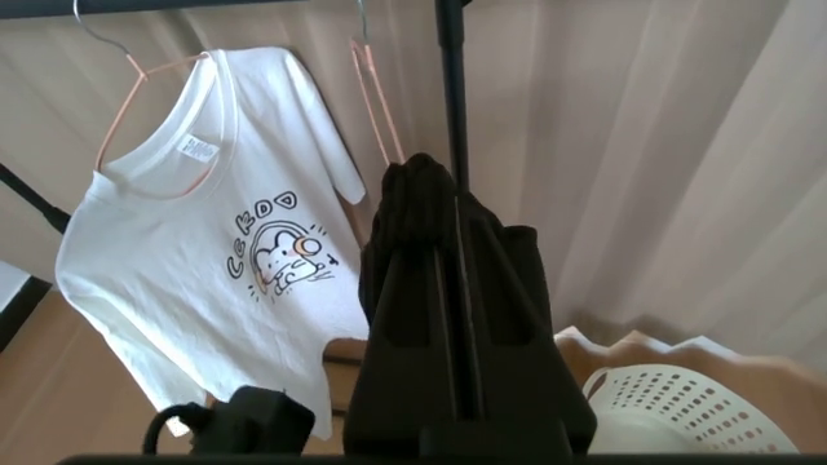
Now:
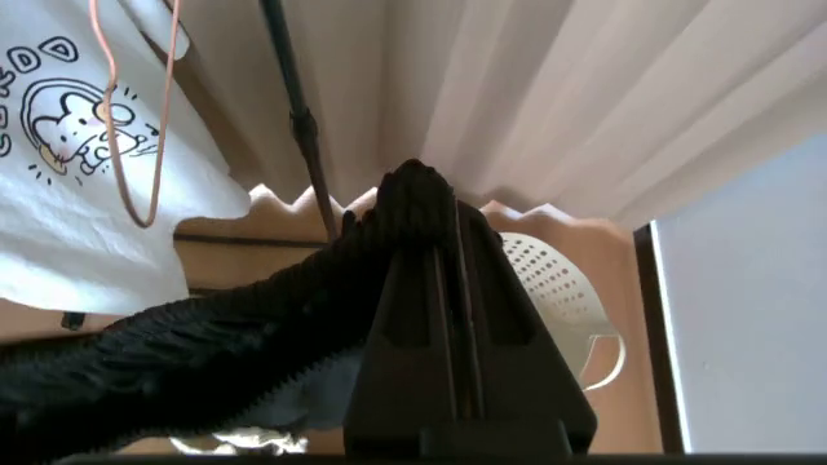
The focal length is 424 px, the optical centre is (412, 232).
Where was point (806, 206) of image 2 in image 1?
out of view
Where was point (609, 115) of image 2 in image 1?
[766, 237]
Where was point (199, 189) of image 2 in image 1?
[352, 312]
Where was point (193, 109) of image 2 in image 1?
[357, 243]
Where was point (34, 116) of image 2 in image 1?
[257, 249]
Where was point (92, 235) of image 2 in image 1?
[274, 347]
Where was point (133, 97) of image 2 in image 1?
[324, 233]
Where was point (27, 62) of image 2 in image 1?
[264, 210]
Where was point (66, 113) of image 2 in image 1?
[276, 246]
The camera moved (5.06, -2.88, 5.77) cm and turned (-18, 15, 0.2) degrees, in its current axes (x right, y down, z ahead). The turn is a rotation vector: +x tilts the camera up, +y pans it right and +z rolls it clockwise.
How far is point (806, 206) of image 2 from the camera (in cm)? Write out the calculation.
Same point in image 1: out of view, so can't triangulate
Depth by eye ≈ 87.0 cm
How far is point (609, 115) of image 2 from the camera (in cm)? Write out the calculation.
Same point in image 1: (766, 237)
Lens distortion: small
With the camera's turn undone = (766, 237) rotated by (18, -15, -0.2) degrees = (618, 108)
Shift in x = 618 - 609 = 9 px, too small to triangulate
Depth by eye ≈ 86.4 cm
